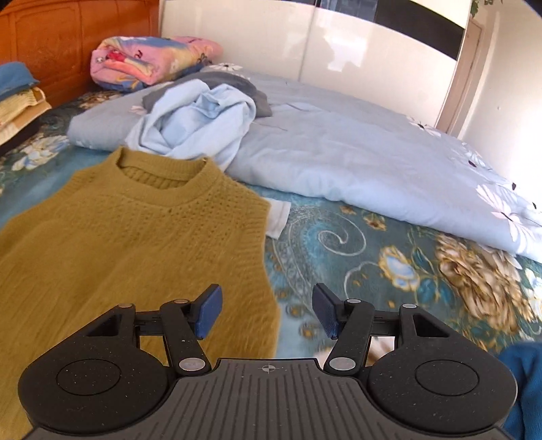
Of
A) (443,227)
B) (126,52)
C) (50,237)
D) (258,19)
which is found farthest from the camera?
(258,19)

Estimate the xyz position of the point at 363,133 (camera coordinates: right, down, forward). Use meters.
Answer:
(0.256, -0.263, 0.606)

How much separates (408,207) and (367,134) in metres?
0.287

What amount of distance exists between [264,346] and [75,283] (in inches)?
8.65

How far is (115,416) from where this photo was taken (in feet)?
0.113

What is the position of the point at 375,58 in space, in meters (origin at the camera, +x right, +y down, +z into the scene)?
(0.720, -1.170, 1.290)

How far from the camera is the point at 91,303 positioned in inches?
8.01

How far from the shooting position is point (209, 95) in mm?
385

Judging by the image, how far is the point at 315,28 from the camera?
124.6 centimetres

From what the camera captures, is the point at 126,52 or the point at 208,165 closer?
the point at 208,165

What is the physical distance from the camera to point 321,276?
31.6 cm

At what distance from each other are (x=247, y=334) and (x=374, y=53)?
5.944 ft

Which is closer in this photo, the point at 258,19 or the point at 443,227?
the point at 443,227

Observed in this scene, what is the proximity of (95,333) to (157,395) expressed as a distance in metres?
0.042

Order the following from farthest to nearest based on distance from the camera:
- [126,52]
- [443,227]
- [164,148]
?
[126,52] > [443,227] > [164,148]

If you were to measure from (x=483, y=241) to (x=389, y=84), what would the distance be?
146.5 cm

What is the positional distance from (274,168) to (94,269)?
321 millimetres

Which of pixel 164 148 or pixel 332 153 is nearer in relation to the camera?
pixel 164 148

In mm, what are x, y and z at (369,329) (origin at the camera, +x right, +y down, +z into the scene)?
(33, 31, 73)

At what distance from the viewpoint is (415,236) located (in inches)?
16.09

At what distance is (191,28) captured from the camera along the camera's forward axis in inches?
52.35

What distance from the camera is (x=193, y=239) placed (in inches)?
12.18

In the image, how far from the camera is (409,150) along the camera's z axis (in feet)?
1.943
